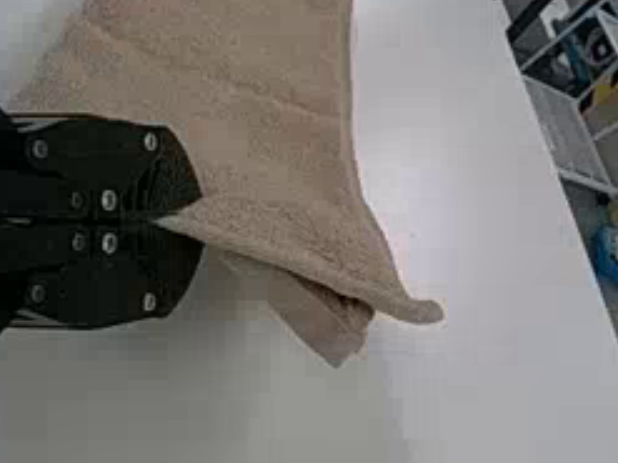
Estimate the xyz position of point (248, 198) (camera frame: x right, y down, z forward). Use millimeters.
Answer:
(-29, -17, 282)

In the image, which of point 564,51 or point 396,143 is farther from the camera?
point 564,51

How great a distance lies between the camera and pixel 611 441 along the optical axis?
34.5cm

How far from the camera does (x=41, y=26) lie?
0.32 m

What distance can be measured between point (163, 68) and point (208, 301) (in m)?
0.15

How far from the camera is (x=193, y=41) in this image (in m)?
0.35

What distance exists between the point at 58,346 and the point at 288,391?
10.2 centimetres

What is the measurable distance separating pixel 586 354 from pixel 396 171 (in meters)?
0.20

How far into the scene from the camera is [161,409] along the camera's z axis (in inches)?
9.51

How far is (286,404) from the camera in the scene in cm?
26.6

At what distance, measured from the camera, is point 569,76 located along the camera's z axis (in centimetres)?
261.6

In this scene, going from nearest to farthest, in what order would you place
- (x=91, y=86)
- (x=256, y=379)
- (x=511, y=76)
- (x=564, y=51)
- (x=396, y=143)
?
(x=256, y=379)
(x=91, y=86)
(x=396, y=143)
(x=511, y=76)
(x=564, y=51)

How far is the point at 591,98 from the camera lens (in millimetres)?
2385

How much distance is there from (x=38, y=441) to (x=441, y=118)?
360 millimetres

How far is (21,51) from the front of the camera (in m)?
0.30

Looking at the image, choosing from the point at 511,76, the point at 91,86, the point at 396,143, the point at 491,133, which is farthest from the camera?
the point at 511,76

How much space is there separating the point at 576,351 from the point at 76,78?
366 mm

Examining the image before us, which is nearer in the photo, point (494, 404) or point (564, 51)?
point (494, 404)

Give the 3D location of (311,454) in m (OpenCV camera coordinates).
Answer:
(0.002, 0.104, 0.258)

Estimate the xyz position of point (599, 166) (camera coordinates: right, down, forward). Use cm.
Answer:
(124.8, -28.1, 218.3)

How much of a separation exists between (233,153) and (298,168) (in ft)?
0.13

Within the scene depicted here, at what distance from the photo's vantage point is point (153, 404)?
241 mm

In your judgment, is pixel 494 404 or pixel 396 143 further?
pixel 396 143
